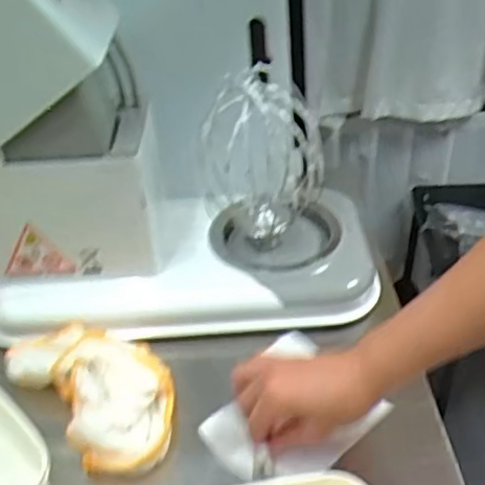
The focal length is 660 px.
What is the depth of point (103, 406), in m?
0.557
